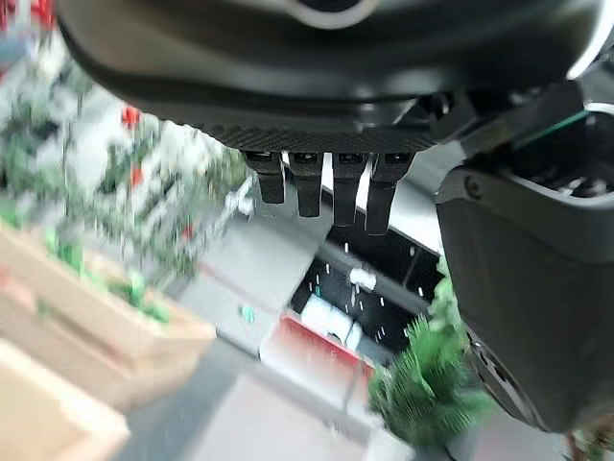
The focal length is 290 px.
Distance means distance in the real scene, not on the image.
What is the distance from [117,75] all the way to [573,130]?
77 millimetres

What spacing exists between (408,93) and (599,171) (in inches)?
1.37

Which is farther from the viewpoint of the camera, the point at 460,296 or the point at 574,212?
the point at 460,296

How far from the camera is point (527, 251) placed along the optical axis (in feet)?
0.177

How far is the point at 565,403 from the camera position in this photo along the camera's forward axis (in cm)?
8.0

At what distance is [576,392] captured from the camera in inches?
2.96

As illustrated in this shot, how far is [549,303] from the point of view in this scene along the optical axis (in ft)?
0.189

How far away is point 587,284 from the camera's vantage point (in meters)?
0.051

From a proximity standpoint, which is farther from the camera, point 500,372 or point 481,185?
point 500,372

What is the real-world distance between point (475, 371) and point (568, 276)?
2.86 inches

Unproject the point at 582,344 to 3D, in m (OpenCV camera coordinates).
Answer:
(0.058, 0.023, 0.064)

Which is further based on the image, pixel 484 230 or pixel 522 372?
pixel 522 372

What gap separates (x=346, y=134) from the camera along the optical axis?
0.073 m

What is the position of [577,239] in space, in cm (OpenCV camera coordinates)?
(4.1, 0.0, 4.6)

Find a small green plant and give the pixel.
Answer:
(432,385)

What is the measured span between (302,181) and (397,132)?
0.076m

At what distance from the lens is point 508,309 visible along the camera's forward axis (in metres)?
0.066

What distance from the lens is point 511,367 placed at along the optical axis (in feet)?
0.274
